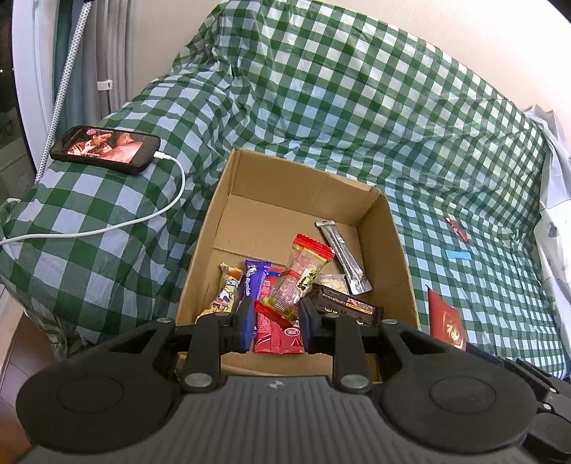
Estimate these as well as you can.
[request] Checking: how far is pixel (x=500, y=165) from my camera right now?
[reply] Around 648mm
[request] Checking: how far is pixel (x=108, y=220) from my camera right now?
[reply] Around 253mm
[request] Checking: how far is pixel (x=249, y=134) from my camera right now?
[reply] Around 623mm
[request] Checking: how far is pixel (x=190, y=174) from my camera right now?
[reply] Around 414mm
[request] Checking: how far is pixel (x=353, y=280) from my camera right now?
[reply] Around 423mm
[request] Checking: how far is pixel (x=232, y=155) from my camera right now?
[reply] Around 406mm
